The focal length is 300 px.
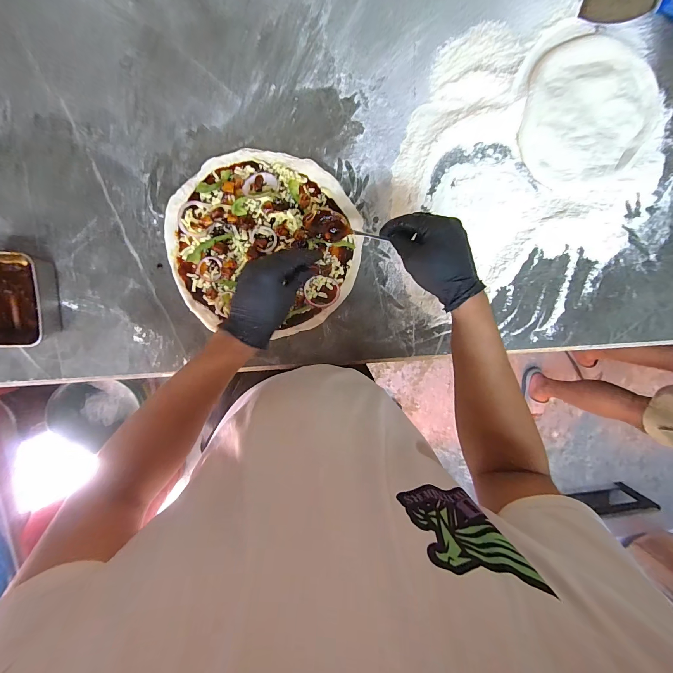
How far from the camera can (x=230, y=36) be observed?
451mm

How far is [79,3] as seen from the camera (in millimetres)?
424

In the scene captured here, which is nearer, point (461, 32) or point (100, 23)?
point (100, 23)

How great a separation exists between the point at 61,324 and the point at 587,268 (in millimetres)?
922

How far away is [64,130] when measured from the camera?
0.45 meters

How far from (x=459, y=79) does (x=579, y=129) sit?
216 mm

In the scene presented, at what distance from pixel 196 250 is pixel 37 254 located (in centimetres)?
24.7

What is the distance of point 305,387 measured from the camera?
1.485 ft

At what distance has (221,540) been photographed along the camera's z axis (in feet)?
0.75

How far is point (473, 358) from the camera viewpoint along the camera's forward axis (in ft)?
1.22

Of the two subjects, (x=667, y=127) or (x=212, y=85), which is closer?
(x=212, y=85)

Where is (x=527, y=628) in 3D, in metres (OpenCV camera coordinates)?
(0.107, 0.164, 0.170)

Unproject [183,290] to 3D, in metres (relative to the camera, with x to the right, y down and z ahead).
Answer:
(-0.249, -0.074, 0.494)

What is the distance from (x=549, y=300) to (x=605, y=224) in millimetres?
155

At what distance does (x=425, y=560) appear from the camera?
205 millimetres

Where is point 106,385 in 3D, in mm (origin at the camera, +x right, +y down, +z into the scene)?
(-967, 208, 1275)

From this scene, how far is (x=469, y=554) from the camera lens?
0.21 meters

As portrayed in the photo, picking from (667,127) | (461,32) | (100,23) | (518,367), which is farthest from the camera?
(518,367)

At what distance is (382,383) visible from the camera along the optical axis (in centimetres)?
153.0

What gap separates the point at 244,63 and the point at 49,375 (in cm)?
58.2

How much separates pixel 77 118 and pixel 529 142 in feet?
2.32

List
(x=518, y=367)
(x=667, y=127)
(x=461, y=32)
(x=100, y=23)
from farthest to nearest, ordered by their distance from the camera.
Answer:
1. (x=518, y=367)
2. (x=667, y=127)
3. (x=461, y=32)
4. (x=100, y=23)
